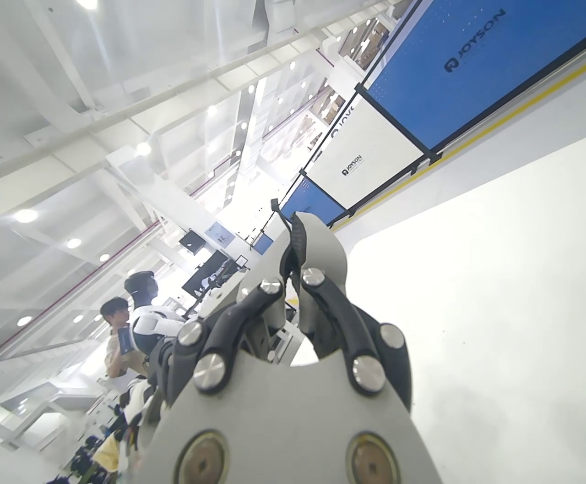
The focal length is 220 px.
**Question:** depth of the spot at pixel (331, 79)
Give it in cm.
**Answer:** About 554.2 centimetres.

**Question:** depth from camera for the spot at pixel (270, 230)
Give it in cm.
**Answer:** Close to 454.0 centimetres.

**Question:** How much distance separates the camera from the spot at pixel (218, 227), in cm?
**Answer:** The camera is 452.9 centimetres from the spot at pixel (218, 227).

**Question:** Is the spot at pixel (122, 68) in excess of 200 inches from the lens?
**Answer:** nope

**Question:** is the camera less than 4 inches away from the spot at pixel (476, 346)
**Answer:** nope

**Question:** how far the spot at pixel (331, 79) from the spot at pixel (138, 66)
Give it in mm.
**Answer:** Around 4429 millimetres.

